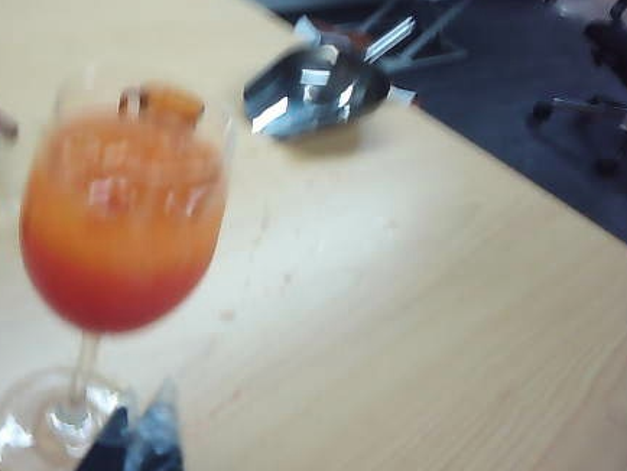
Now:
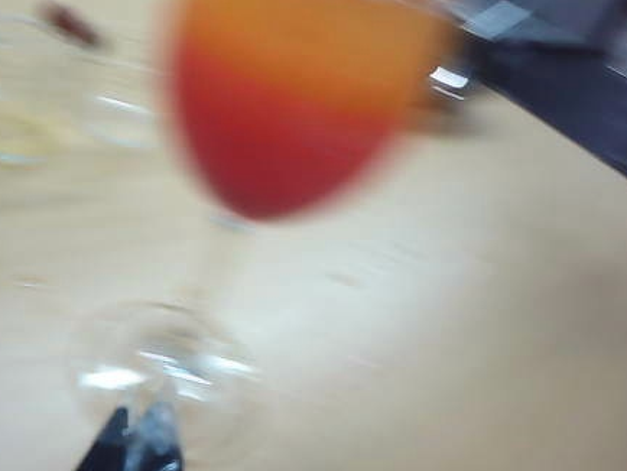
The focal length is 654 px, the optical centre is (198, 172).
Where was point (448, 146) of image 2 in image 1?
[340, 165]
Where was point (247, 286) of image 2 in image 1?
[142, 341]
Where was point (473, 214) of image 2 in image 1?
[354, 233]
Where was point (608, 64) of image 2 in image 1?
[556, 4]
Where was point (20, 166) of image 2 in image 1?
out of view
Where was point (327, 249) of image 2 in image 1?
[216, 292]
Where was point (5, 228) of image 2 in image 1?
out of view
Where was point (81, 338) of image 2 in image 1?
out of view
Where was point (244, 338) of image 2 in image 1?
[136, 390]
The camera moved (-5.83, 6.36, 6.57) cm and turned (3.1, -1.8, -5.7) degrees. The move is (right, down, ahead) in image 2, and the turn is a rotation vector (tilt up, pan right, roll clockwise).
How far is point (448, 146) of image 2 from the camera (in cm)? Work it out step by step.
In image 1: (340, 165)
Lens distortion: small
Corrected for the turn = (340, 165) rotated by (-3.1, 1.8, 5.7) degrees = (360, 216)
Shift in x = 360 - 448 = -88 px
Pixels from centre = 360 - 198 = 162 px
Depth = (focal length × move right - pixels from centre × move ahead) / shift = (654 × (-5.83) - 162 × 6.57) / (-88) = (-3812.82 - 1064.34) / (-88) = -4877.16 / (-88) = 55.4 cm
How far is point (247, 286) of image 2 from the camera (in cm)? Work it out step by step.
In image 1: (142, 341)
Lens distortion: small
Corrected for the turn = (142, 341) rotated by (-3.1, 1.8, 5.7) degrees = (143, 373)
Shift in x = 143 - 247 = -104 px
Pixels from centre = 143 - 198 = -55 px
Depth = (focal length × move right - pixels from centre × move ahead) / shift = (654 × (-5.83) - (-55) × 6.57) / (-104) = (-3812.82 - (-361.35)) / (-104) = -3451.47 / (-104) = 33.2 cm
